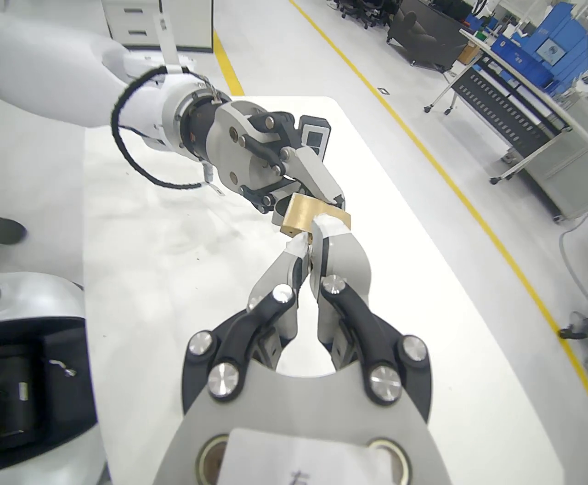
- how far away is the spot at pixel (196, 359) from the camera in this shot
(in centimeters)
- around 7.0 centimeters
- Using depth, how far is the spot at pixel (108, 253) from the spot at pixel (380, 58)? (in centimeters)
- around 392.7 centimeters
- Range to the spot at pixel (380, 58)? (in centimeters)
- around 296.9 centimeters
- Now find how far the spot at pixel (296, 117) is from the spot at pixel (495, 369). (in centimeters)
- around 66.9 centimeters
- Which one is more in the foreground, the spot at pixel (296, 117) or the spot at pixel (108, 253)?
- the spot at pixel (108, 253)
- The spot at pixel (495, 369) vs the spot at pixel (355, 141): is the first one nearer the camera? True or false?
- true
